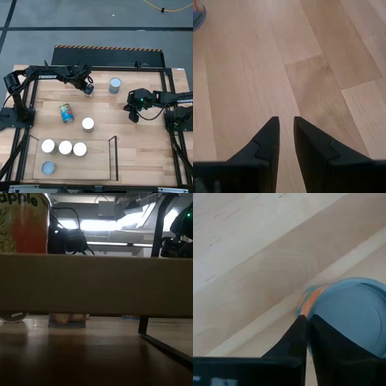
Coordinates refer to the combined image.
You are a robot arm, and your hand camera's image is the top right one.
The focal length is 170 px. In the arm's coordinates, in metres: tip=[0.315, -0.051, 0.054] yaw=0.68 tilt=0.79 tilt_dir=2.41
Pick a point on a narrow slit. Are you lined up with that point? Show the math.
Narrow slit: at (285, 133)
Going straight down, the gripper lands at: (294, 142)
Offset right in the picture ≈ -0.007 m
Offset up in the picture ≈ 0.008 m
Picture right, in the arm's axes = (cos(yaw), sin(yaw)) = (cos(0.68), sin(0.68)) = (0.778, 0.629)
Picture up, in the arm's axes = (-sin(yaw), cos(yaw)) = (-0.629, 0.778)
Move = offset right × picture right + offset up × picture up = -0.007 × (0.778, 0.629) + 0.008 × (-0.629, 0.778) = (-0.010, 0.002) m
New position = tip + move = (0.315, -0.051) + (-0.010, 0.002) = (0.305, -0.049) m
Length of the move = √((-0.010)² + 0.002²) = 0.010 m
Lined up (within 0.02 m)? 0.010 < 0.02, so yes
